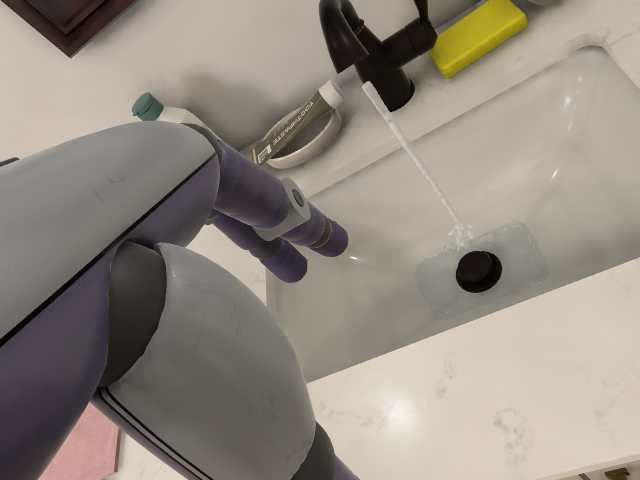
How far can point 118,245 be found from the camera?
0.263 ft

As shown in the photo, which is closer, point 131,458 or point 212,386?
point 212,386

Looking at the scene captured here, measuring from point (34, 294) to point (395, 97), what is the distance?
2.089 feet

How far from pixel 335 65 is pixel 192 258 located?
1.486ft

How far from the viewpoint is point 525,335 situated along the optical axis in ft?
1.39

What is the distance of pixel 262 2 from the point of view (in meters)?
0.66

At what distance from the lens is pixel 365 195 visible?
707 mm

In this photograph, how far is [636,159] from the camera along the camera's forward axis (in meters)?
0.52

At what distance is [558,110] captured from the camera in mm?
613

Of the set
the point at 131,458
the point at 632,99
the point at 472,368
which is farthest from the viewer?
the point at 131,458

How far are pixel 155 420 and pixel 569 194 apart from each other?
0.63m

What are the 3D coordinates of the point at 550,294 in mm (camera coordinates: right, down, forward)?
(196, 46, 429)

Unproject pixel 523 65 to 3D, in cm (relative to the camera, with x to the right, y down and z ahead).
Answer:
(23.4, -20.1, 57.9)

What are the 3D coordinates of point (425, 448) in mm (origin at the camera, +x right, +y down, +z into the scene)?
(89, 175, 423)

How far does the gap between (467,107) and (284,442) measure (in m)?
0.59

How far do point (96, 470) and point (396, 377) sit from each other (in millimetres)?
419

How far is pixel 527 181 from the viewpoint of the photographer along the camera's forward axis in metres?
0.65

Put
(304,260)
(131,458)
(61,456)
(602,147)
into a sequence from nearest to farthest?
1. (304,260)
2. (602,147)
3. (131,458)
4. (61,456)

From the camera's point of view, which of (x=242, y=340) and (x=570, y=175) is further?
(x=570, y=175)

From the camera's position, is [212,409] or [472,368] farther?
[472,368]

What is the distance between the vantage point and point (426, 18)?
0.60m

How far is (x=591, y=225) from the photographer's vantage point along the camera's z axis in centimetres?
57.4

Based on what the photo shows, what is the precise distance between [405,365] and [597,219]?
29.0cm
